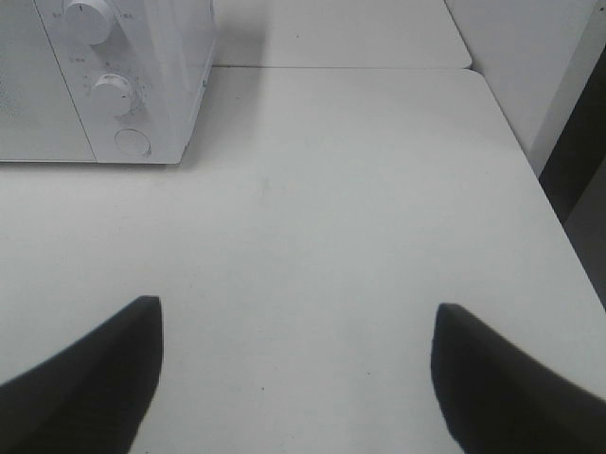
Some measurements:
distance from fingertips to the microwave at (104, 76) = 40 centimeters
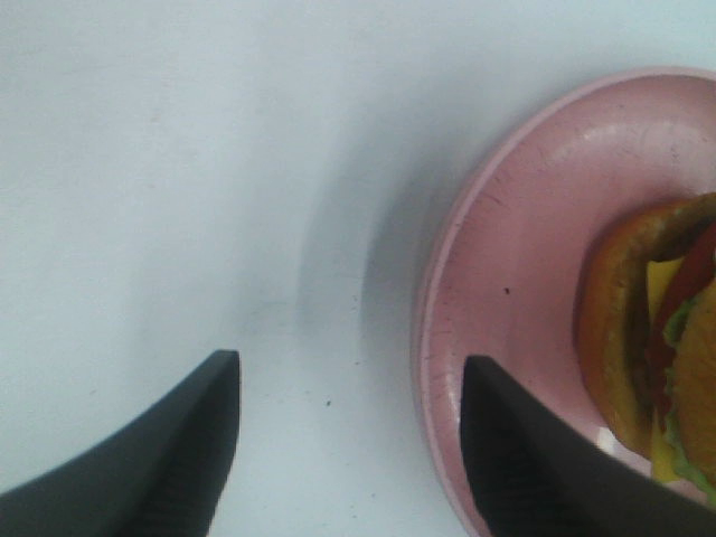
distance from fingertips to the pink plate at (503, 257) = 10 centimeters
